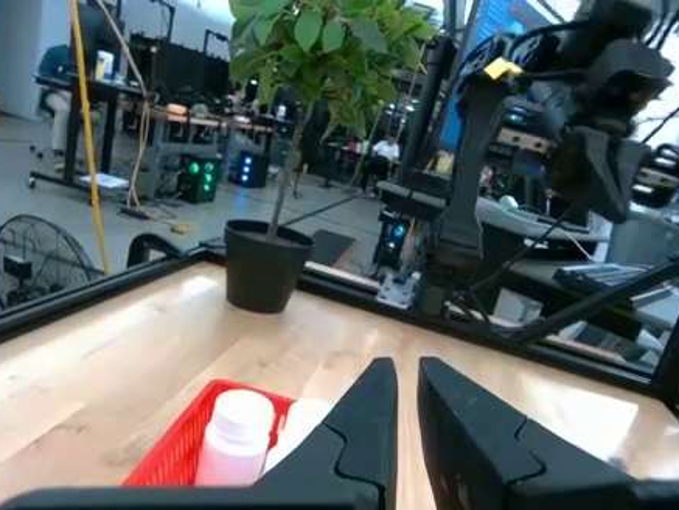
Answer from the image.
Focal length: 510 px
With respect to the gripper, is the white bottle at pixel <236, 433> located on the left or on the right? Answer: left
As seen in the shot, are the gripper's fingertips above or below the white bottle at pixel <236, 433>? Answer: above
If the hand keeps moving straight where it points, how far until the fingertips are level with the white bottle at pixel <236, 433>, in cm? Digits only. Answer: 15.4
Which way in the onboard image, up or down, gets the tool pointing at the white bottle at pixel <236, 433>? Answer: down
